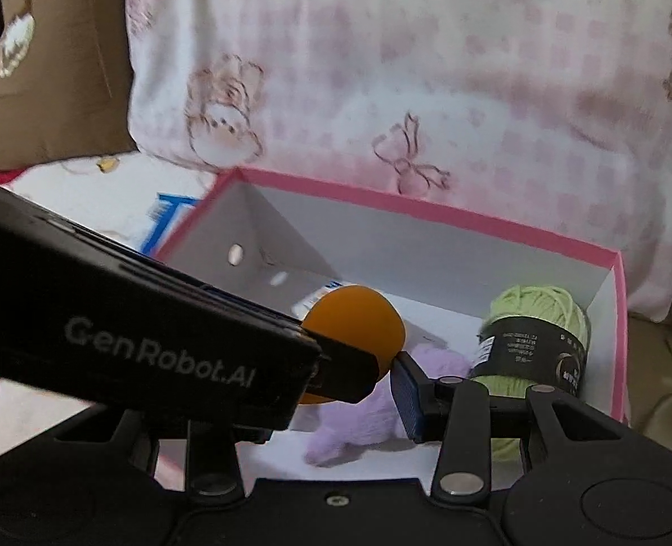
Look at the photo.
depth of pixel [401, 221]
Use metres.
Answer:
0.274 metres
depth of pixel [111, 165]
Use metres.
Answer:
0.492 metres
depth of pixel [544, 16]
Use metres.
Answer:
0.234 metres
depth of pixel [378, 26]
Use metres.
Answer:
0.296 metres
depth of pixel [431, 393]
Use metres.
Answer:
0.101 metres
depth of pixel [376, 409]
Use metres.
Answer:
0.245 metres
